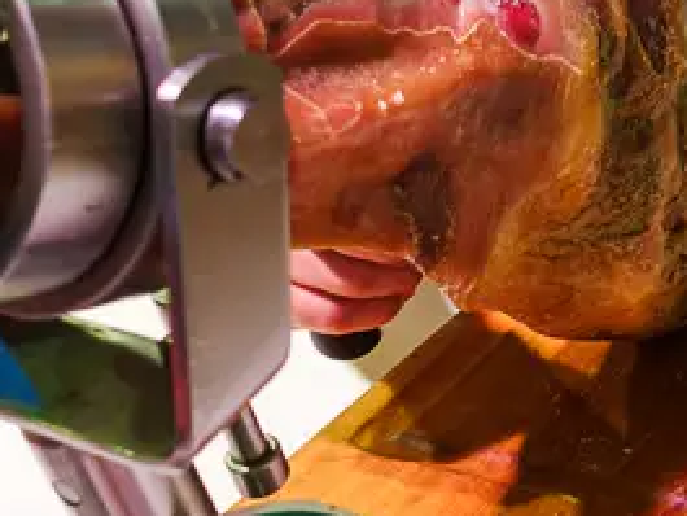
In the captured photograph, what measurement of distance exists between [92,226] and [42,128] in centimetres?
4

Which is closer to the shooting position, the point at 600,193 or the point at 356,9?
the point at 356,9

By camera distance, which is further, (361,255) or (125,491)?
(361,255)

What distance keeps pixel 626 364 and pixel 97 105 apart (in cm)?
55

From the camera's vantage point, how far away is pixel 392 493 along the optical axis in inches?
31.0

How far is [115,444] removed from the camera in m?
0.44

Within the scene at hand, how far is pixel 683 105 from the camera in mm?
766

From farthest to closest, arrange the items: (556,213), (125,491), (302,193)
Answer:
1. (556,213)
2. (302,193)
3. (125,491)

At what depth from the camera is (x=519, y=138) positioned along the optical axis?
0.68 meters

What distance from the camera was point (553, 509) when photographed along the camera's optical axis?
76 cm

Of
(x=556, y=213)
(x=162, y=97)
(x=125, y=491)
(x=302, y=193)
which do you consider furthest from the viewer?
(x=556, y=213)

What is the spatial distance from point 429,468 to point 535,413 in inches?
3.2

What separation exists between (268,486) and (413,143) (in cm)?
20

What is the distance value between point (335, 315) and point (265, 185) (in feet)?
1.25

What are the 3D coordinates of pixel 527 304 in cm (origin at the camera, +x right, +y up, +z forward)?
(11, -3, 78)

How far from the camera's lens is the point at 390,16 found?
2.07 ft

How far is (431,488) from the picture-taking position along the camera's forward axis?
0.79 meters

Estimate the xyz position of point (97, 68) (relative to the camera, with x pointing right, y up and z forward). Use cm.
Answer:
(-7, 6, 40)

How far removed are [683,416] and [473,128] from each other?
0.26m

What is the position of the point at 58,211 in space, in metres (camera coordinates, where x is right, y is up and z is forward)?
(-0.08, 0.01, 0.40)

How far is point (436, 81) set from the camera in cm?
64

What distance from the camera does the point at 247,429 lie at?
19.7 inches
